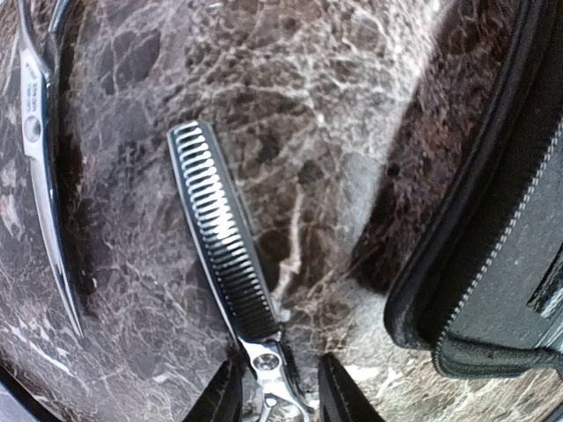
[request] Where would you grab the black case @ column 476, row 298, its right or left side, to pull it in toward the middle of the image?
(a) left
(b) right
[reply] (a) left
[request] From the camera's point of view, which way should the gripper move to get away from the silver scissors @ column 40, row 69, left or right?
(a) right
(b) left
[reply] (a) right
